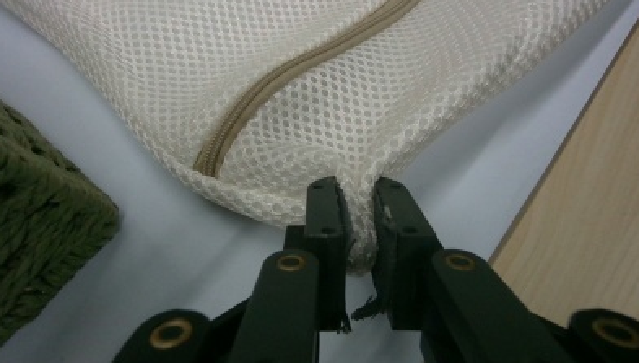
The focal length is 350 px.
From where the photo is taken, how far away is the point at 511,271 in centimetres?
13.0

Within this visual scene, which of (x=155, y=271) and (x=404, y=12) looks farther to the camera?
(x=404, y=12)

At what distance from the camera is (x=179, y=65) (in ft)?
0.505

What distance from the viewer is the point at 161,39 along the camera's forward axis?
0.156m

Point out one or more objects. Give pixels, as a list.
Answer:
- mesh bag (306,101)

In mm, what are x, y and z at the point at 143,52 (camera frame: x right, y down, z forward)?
(-76, -55, 153)

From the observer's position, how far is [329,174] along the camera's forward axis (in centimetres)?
11.9

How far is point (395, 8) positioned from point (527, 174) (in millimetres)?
99

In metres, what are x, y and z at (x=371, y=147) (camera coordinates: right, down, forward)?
(0.019, -0.012, 0.126)

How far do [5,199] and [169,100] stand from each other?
0.068 m

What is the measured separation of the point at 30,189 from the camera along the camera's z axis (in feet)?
0.307

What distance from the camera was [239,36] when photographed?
0.538 feet

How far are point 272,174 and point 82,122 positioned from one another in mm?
94

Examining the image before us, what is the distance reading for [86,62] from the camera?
15.3 centimetres

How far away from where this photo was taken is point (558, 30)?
142mm

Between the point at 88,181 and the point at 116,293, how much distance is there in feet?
0.138
